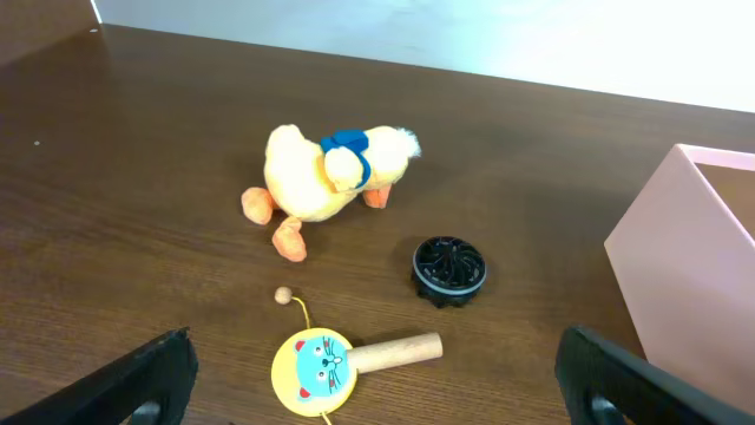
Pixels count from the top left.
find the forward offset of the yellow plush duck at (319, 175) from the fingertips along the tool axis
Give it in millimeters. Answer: The approach-axis offset between the TCP and the yellow plush duck at (319, 175) is 193 mm.
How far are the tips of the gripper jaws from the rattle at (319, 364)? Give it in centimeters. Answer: The separation between the fingertips and the rattle at (319, 364) measures 14.1 cm.
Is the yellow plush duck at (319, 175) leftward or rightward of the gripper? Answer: In the photo, the yellow plush duck at (319, 175) is found to the left of the gripper.
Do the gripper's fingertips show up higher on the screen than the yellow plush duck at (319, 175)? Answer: No.
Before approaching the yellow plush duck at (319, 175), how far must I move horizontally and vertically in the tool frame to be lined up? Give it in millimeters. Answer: To line the gripper up with the yellow plush duck at (319, 175) in its own frame, it should move 43 mm left and 26 mm down.
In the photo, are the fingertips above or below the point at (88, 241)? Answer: The fingertips appear below the point at (88, 241) in the photo.
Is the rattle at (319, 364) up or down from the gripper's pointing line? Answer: In the tool frame, the vertical direction toward the rattle at (319, 364) is down.
